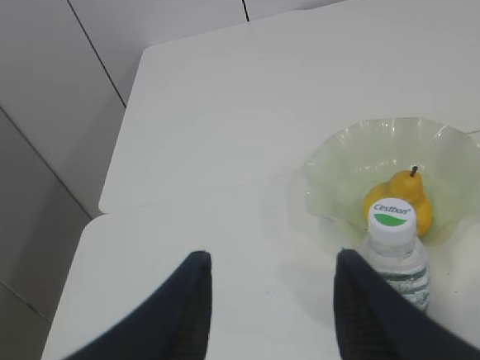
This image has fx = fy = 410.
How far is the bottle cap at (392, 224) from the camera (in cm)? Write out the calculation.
Real size ~ 3.3 cm
Edges: (392, 198), (392, 245)
Size in the image = 245 - 198 = 47 px
Distance = focal length * real size / size in the image = 410 * 3.3 / 47 = 28.8 cm
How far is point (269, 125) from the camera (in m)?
0.703
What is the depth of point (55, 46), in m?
1.051
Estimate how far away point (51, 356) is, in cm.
46.6
